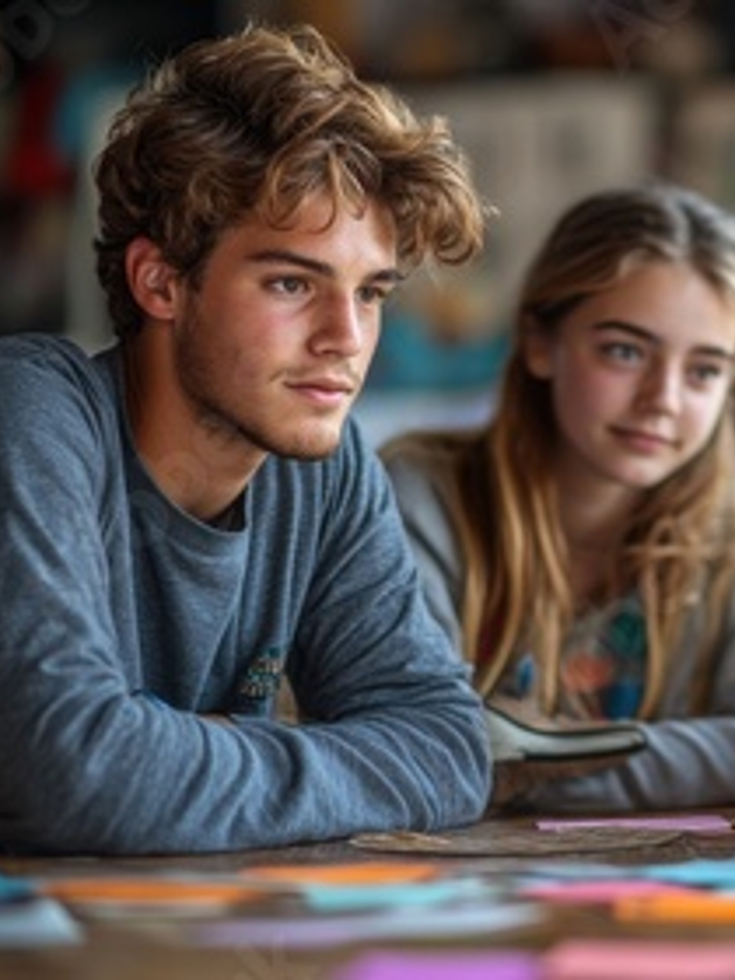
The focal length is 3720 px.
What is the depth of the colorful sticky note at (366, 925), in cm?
155.2
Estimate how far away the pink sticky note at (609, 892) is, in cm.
165.6
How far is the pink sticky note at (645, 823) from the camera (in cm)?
199.8
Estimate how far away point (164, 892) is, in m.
1.640
